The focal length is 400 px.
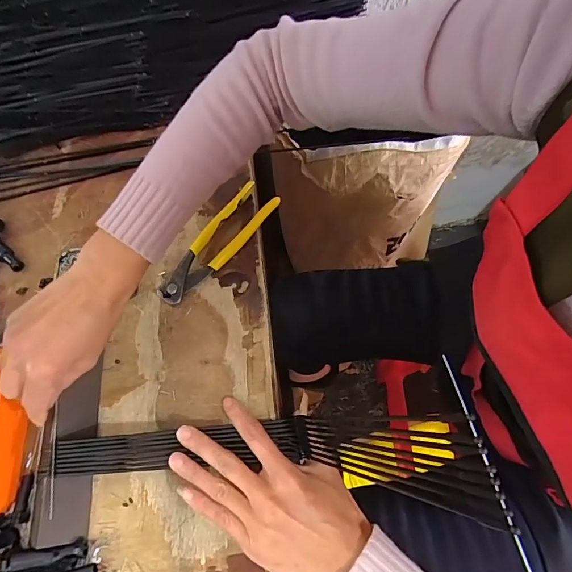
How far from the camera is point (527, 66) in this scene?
0.729ft

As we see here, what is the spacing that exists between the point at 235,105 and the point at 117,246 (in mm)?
153

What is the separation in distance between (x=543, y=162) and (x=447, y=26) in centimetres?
10.4

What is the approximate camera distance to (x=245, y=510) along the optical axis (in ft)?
1.03

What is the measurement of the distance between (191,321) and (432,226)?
974 millimetres

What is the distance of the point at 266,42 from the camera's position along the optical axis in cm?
33.9

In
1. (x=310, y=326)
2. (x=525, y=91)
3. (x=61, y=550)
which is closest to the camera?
(x=525, y=91)

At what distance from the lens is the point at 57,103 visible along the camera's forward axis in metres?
0.50

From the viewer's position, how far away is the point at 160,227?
333 millimetres

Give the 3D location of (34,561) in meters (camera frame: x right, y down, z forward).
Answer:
(-0.207, 0.226, 0.319)

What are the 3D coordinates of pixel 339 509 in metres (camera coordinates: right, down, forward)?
(0.043, 0.181, 0.324)

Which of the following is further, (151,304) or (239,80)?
(151,304)

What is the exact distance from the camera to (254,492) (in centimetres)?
31.2

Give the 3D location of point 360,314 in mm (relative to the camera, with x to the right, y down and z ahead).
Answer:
(91, 35, 492)

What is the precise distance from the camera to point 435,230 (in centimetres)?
121.6

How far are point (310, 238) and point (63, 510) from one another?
66.0cm

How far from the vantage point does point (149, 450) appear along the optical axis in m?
0.35

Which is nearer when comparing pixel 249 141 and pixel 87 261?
pixel 87 261

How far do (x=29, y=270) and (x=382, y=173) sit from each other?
1.701ft

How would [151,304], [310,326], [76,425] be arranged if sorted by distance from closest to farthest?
[76,425] → [151,304] → [310,326]

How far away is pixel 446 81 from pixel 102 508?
429mm

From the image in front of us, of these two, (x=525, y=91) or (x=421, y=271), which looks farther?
(x=421, y=271)

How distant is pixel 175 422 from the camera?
376 mm
